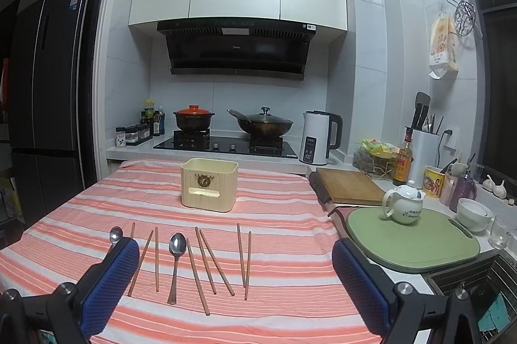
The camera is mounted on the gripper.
If the image were rotated a full 360 degrees, which side would the dark refrigerator be on, left or right?
[a] right
[b] left
b
If I drag the white kettle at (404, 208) straight toward the dark refrigerator, which way does it move in the image, left or right?
[a] left
[b] right
a
A helper must lay a rope straight from the camera to one object. Which requires the longest rope, the dark refrigerator or the white kettle?
[a] the white kettle
[b] the dark refrigerator
b
If this picture were rotated 90 degrees counterclockwise, which of the white kettle or the dark refrigerator would be further left?
[a] the white kettle
[b] the dark refrigerator
b
If a second camera were placed far out along the first camera's view direction, facing back at it, which object would it see as closer, the dark refrigerator or the white kettle?
[a] the dark refrigerator
[b] the white kettle
a
If I add a logo on one half, which half makes it overlap the white kettle, left or right?
[a] left
[b] right
b
